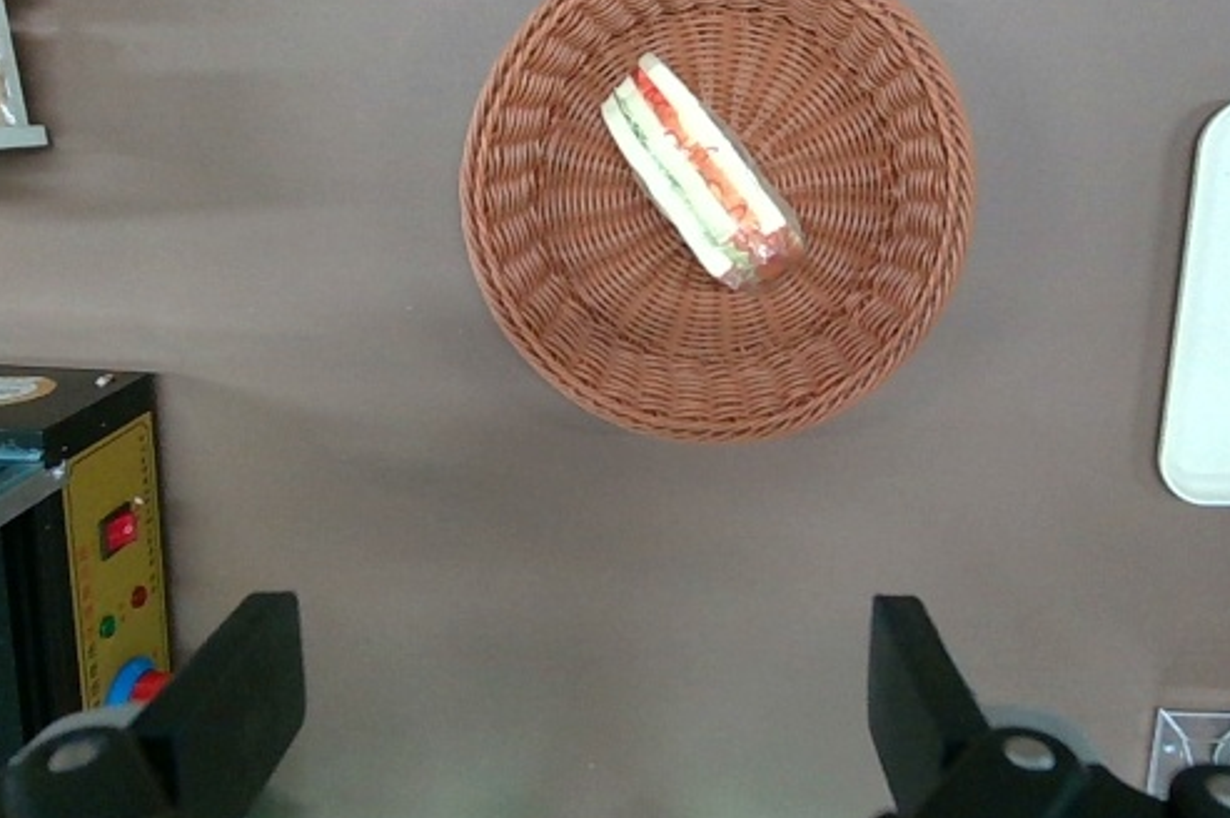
Looking at the sandwich and the basket at (582, 347), which would measure shorter in length if you took a ruler to it?
Answer:
sandwich
In the photo, compared with the basket at (582, 347), is the sandwich down or up?
Answer:
up
